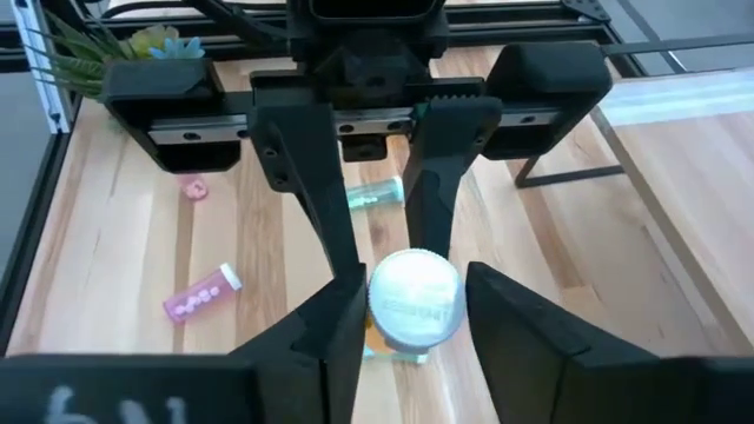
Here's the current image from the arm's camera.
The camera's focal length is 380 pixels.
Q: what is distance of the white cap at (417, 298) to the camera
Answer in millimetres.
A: 96 mm or so.
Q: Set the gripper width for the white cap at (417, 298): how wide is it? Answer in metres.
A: Best guess: 0.025 m.
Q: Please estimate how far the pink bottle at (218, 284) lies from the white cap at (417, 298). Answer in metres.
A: Just about 0.299 m.
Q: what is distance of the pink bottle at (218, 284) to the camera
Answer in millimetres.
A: Around 346 mm.
